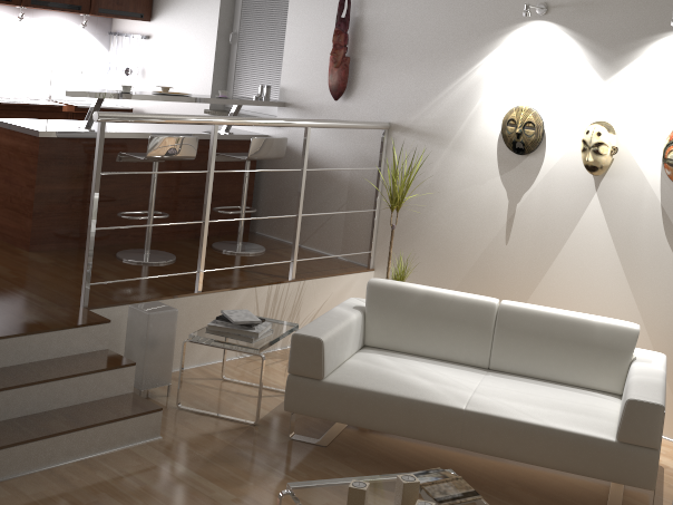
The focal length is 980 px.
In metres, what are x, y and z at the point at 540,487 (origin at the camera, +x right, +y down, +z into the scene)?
(0.98, 1.11, 4.81)

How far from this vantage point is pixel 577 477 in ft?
16.3

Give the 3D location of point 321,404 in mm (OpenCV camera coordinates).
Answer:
(-66, 714, 4865)

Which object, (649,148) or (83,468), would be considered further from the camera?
(649,148)

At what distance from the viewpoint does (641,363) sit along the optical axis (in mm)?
4893

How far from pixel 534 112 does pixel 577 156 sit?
402 mm

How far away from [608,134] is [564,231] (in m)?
0.68

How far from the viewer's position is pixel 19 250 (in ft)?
21.5

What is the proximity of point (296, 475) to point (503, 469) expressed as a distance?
3.39 feet

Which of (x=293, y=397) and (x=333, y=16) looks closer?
(x=293, y=397)

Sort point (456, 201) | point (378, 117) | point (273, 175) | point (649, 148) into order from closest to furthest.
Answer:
point (649, 148)
point (456, 201)
point (378, 117)
point (273, 175)

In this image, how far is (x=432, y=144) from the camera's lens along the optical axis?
259 inches

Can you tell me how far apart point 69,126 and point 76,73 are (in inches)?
95.5

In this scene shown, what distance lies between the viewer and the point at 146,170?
701 cm

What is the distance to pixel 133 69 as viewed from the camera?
894 cm

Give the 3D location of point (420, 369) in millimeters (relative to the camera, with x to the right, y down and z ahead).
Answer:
(430, 583, 5069)

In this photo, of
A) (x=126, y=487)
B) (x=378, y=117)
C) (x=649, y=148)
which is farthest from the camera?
(x=378, y=117)

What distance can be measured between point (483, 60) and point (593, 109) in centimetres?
88

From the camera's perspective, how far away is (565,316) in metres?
5.10

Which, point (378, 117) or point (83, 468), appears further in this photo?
point (378, 117)

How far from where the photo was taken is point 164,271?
6.36m

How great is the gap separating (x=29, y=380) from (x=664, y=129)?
3556 mm

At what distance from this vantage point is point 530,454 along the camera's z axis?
4.55m
